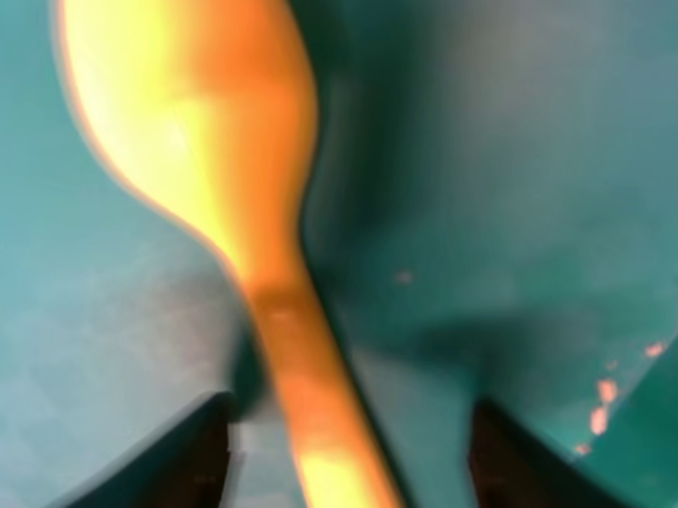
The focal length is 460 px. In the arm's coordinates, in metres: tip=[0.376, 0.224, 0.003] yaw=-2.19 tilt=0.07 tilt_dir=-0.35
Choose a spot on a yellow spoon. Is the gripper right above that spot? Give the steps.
Yellow spoon: at (189, 79)
Spot straight below the gripper: (348, 401)
Offset right in the image ~ -0.024 m
Offset up in the image ~ 0.065 m
Image right, in the arm's axes = (cos(yaw), sin(yaw)) = (cos(-2.19), sin(-2.19)) = (-0.580, -0.814)
Image up, in the arm's axes = (-sin(yaw), cos(yaw)) = (0.814, -0.580)
Move = offset right * image right + offset up * image up = -0.024 * (-0.580, -0.814) + 0.065 * (0.814, -0.580) = (0.067, -0.018) m
Goal = tip + move = (0.376, 0.224) + (0.067, -0.018) = (0.443, 0.206) m
Length of the move = sqrt(0.067**2 + (-0.018)**2) = 0.069 m
Lined up (within 0.02 m)? 0.069 >= 0.02, so no
